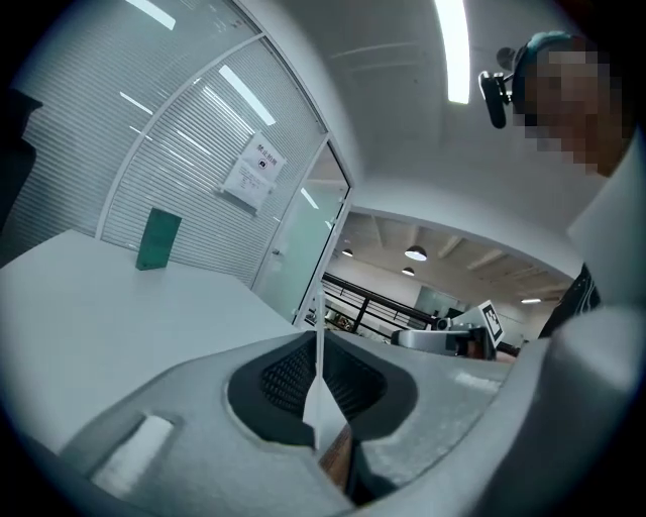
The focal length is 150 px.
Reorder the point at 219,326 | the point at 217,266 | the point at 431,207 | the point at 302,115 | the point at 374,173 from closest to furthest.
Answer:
the point at 219,326
the point at 217,266
the point at 302,115
the point at 431,207
the point at 374,173

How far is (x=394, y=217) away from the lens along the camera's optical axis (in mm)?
2075

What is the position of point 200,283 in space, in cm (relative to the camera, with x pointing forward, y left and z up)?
(60.4, 57.4, -12.8)

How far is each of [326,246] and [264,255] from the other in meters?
1.14

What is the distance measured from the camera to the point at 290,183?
122.3 cm

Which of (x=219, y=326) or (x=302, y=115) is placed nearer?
(x=219, y=326)

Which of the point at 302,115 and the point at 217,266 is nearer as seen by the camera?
the point at 217,266

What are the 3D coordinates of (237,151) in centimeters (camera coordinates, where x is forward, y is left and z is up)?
(78.0, 53.0, 66.2)

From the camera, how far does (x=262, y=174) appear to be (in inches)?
38.27

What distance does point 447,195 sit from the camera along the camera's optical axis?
1.68 metres

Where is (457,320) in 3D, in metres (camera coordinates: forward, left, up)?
(0.193, -0.228, -0.108)

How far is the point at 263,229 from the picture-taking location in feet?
3.81

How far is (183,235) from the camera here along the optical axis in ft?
2.25

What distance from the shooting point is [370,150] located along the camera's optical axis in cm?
223.9

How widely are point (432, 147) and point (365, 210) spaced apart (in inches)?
61.70

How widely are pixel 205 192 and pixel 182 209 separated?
166 millimetres

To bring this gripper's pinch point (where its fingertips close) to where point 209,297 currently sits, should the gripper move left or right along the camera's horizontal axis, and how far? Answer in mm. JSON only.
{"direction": "left", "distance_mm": 477}

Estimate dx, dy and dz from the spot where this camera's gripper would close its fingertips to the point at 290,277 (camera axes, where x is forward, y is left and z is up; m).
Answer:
(1.712, 0.391, -0.202)

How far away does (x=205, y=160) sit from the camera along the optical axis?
649mm

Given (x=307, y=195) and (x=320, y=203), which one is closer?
(x=307, y=195)

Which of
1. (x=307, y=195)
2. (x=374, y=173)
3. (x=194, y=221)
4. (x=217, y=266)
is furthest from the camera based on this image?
(x=374, y=173)

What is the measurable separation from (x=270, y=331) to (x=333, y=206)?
1910mm

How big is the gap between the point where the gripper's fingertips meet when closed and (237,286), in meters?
0.89

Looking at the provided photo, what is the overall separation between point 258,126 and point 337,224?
1.63m

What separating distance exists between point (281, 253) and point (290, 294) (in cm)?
67.3

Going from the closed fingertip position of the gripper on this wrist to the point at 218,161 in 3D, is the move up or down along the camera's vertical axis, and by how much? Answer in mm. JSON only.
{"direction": "up", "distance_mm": 618}

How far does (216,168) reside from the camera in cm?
72.0
